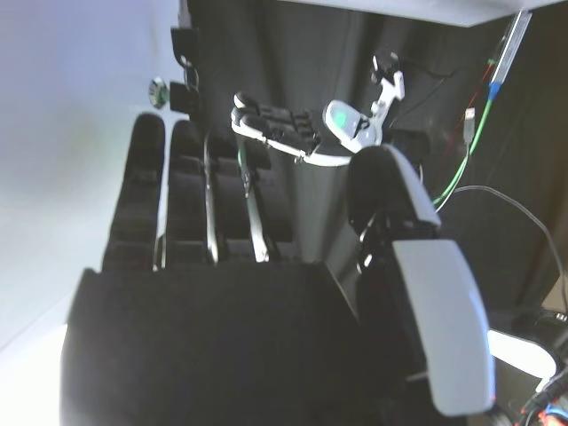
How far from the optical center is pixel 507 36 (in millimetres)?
342

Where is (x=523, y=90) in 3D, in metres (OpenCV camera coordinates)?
(0.582, -0.340, 0.654)

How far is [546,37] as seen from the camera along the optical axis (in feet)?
1.94

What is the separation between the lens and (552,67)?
621mm

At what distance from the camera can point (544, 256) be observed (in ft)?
3.04

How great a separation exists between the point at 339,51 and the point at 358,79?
0.07 metres

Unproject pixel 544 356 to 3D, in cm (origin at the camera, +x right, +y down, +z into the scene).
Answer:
(32.3, 15.9, 33.2)

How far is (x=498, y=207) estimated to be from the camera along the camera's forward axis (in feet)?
2.73

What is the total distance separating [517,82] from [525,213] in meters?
0.41

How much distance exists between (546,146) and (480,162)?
17.6 centimetres

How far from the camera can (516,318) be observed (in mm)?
405

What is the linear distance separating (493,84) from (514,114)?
17.71 inches

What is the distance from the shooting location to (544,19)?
1.876ft

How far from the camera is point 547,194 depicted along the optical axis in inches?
31.74

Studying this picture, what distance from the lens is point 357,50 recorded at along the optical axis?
567 millimetres

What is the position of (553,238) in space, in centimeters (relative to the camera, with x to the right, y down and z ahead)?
(89.2, 3.1, 89.3)
